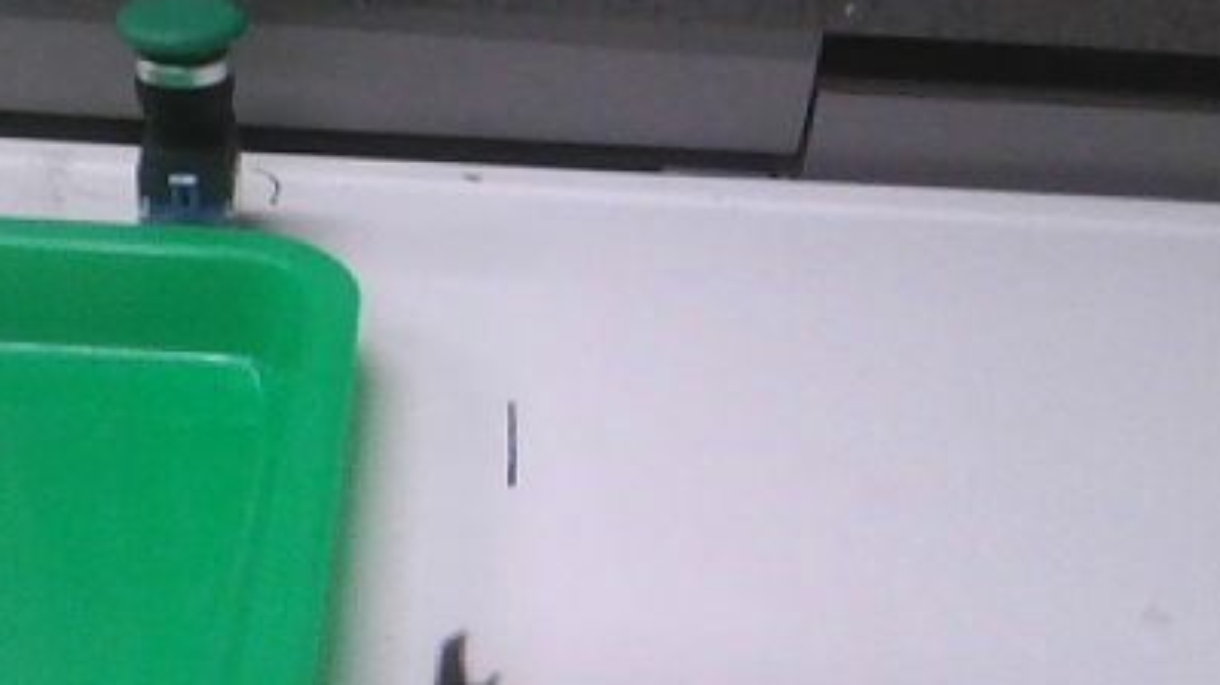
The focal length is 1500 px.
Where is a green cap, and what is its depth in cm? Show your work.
Pixel: (169, 25)
Edges: (117, 27), (246, 27)
Span in the image = 246 - 117 = 129 px
Real span ≈ 3.6 cm
Depth = focal length * real span / span in the image = 1500 * 3.6 / 129 = 41.9 cm
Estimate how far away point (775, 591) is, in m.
0.355
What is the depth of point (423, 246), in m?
0.487
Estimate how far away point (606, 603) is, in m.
0.350
